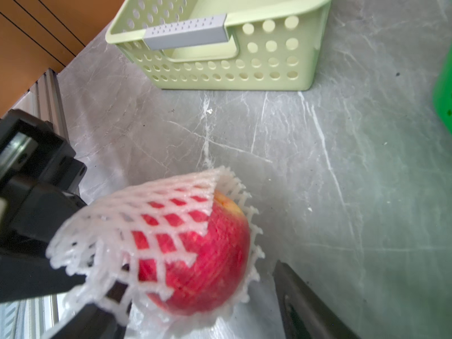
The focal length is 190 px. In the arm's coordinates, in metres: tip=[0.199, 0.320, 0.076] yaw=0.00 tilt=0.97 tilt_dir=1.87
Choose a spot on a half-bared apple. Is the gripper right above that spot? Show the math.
Half-bared apple: pixel (212, 252)
Where the gripper would land: (206, 274)
Error right in the image ≈ 0.012 m
Error up in the image ≈ 0.008 m
Image right, in the arm's axes = (cos(yaw), sin(yaw)) = (cos(0.00), sin(0.00)) = (1.000, 0.000)
Image up, in the arm's axes = (-sin(yaw), cos(yaw)) = (0.000, 1.000)
Move = error right * image right + error up * image up = 0.012 * (1.000, 0.000) + 0.008 * (0.000, 1.000) = (0.012, 0.008) m
Goal = tip + move = (0.199, 0.320) + (0.012, 0.008) = (0.211, 0.328) m
Length of the move = sqrt(0.012^2 + 0.008^2) = 0.014 m
Lined up (within 0.02 m)? 0.014 < 0.02, so yes
